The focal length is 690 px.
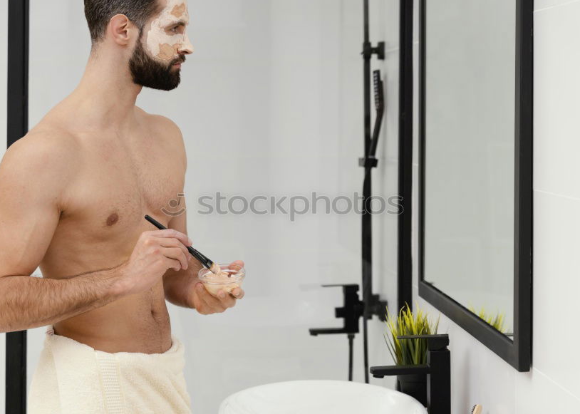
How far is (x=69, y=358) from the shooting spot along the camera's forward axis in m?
1.36

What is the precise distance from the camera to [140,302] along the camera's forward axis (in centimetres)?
147

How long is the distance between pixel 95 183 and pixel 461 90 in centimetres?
82

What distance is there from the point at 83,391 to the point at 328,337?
2.64ft

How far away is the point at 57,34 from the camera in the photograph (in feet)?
5.85

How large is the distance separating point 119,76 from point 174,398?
70cm

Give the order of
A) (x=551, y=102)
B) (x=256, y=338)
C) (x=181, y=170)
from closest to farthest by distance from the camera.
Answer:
(x=551, y=102), (x=181, y=170), (x=256, y=338)

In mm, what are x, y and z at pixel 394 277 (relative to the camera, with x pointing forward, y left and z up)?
(1986, -302, -204)

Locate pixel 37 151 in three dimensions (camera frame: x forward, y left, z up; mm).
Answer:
(1288, 477, 105)

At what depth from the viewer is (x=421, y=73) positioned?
5.90 feet

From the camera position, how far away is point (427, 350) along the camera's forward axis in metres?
1.60

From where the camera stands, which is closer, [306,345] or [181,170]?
[181,170]

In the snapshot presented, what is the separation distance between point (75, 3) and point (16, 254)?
0.82 meters

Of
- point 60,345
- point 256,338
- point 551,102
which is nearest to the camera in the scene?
point 551,102

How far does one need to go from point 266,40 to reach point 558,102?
0.94 meters

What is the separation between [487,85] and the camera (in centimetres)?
140

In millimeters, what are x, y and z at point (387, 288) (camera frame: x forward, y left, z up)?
(1981, -283, -236)

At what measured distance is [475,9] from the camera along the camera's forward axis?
4.79ft

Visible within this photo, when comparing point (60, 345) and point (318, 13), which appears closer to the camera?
point (60, 345)

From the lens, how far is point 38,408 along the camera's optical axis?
137 cm

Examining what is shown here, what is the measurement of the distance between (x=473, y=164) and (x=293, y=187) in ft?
1.88

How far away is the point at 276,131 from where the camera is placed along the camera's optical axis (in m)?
1.89

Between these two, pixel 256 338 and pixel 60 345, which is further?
pixel 256 338
